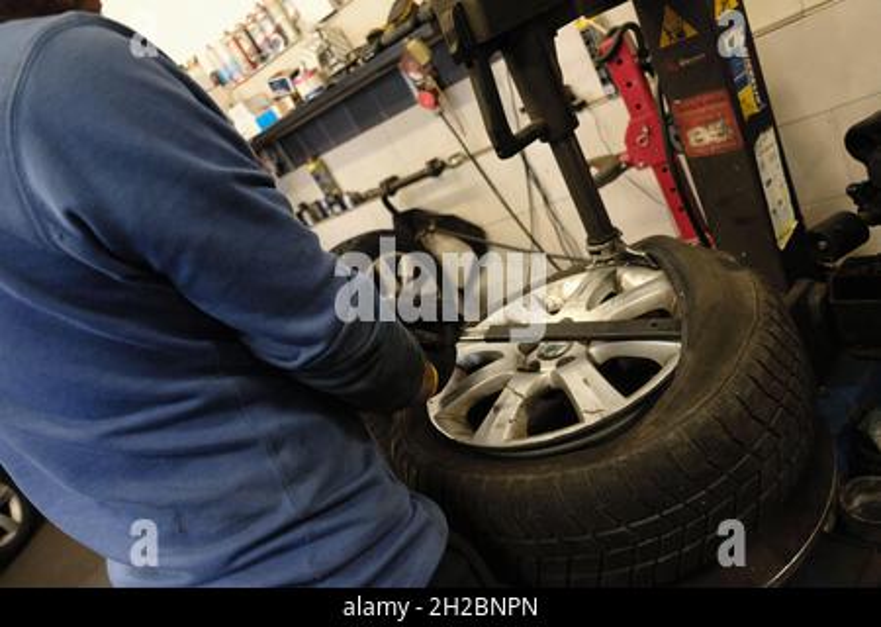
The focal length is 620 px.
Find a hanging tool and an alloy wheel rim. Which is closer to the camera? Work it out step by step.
Hanging tool: pixel (649, 128), depth ≈ 149.6 cm
Alloy wheel rim: pixel (560, 371), depth ≈ 107.0 cm
Comparison: 107.0 < 149.6
Closer to the camera: alloy wheel rim
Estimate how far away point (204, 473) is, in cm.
69.7
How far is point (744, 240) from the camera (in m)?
1.278
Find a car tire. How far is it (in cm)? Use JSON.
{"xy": [649, 461], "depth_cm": 78.9}
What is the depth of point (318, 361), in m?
0.698
